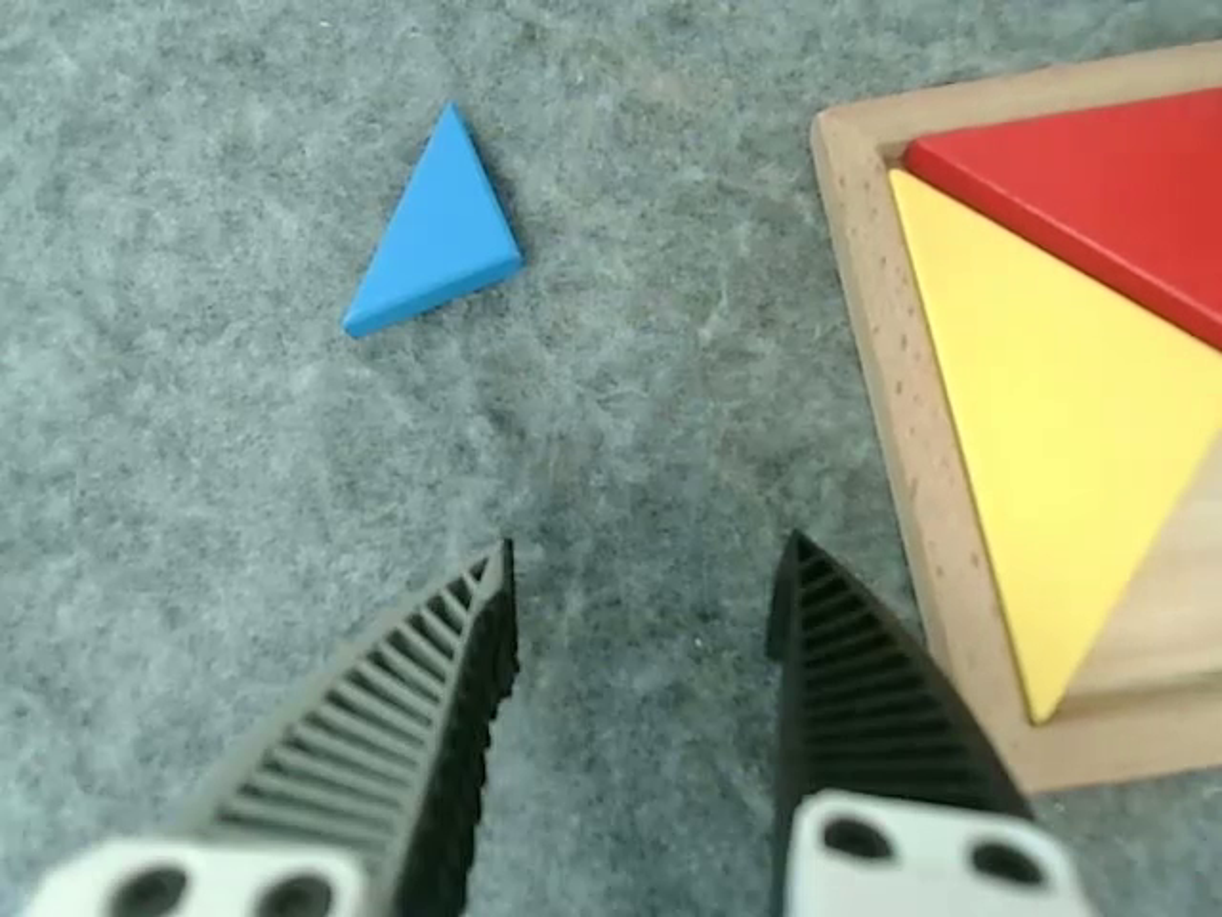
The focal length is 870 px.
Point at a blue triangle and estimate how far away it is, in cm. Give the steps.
Position in the image: (436, 230)
Edges: (391, 214), (514, 271)
Apparent size = sqrt((514 - 391)^2 + (271 - 214)^2) = 136 px
Physical size ≈ 2.4 cm
Distance from the camera = focal length * physical size / apparent size = 870 * 2.4 / 136 = 15.4 cm
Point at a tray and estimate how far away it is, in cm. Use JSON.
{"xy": [869, 285], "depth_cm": 14.5}
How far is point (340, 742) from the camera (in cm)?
8.8
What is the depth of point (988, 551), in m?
0.135
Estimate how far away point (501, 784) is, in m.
0.141
